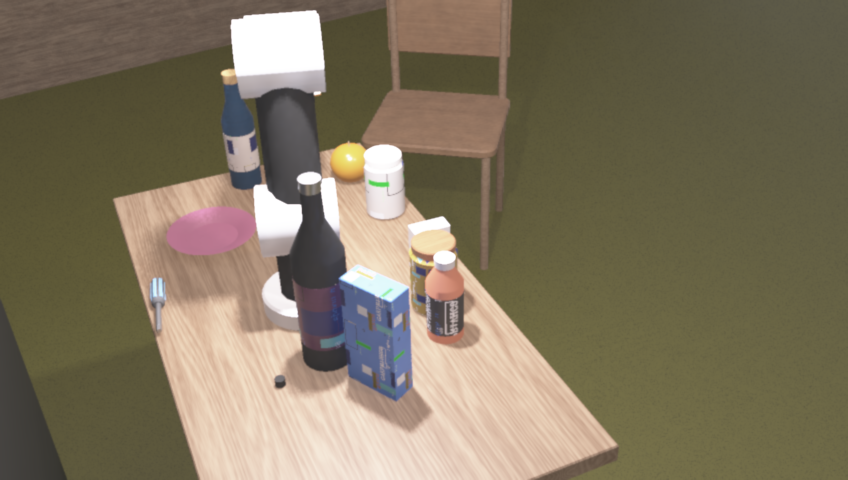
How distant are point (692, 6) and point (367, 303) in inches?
178.29

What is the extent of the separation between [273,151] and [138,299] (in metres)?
1.853

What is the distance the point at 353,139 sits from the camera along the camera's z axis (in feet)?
12.533

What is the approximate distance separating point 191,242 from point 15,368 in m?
0.443

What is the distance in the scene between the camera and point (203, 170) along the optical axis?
3621 millimetres

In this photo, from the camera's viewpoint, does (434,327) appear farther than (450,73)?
No

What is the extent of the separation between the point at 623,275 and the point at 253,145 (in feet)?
5.416

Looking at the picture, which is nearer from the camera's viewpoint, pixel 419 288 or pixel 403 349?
pixel 403 349

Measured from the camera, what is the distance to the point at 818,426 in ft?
7.765

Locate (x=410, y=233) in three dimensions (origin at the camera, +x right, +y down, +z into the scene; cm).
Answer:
(-2.3, -1.1, 148.5)

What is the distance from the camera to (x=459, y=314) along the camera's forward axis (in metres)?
1.294

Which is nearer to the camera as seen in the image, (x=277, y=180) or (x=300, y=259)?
(x=300, y=259)

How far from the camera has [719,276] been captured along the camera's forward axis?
9.632 feet

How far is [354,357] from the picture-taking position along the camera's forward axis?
122.7cm

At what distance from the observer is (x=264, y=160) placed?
1.254m

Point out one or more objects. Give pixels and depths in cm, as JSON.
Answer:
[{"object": "bottle", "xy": [445, 300], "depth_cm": 126.8}, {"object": "jar", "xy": [384, 182], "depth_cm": 155.4}]

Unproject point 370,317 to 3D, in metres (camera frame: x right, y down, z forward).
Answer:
(-0.071, 0.102, 1.160)

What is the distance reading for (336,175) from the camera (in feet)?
5.571
